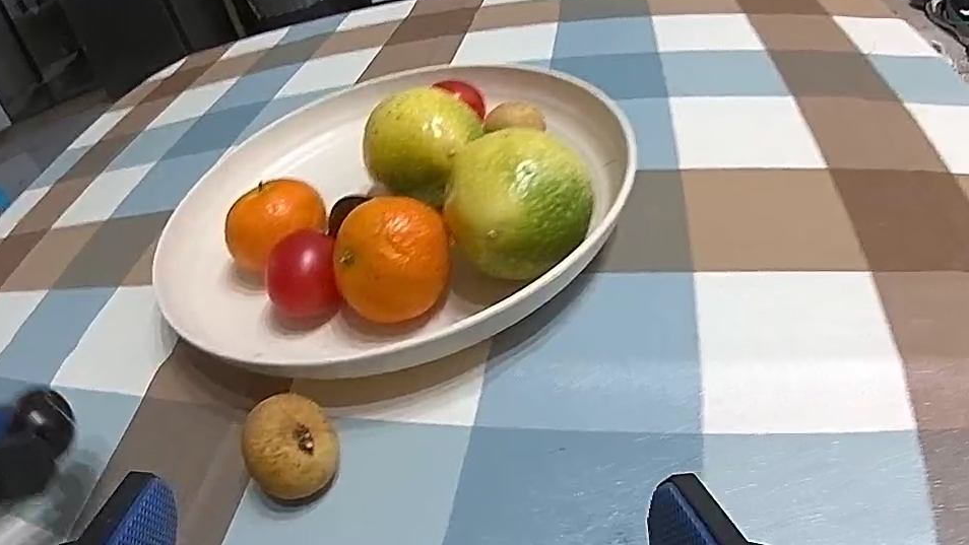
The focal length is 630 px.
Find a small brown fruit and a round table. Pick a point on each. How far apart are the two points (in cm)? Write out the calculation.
Small brown fruit: at (291, 447), depth ~ 17.8 cm
Round table: at (842, 221), depth ~ 21.0 cm
Gap across the image ~ 22.5 cm
Depth gap = 21.0 - 17.8 = 3.2 cm
Distance = sqrt(gap across the image**2 + depth gap**2) = sqrt(22.5**2 + 3.2**2) = 22.7 cm
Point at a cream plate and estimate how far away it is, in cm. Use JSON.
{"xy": [608, 140], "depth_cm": 25.3}
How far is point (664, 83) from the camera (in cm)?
32.2
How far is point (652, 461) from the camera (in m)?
0.168
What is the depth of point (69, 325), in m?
0.307
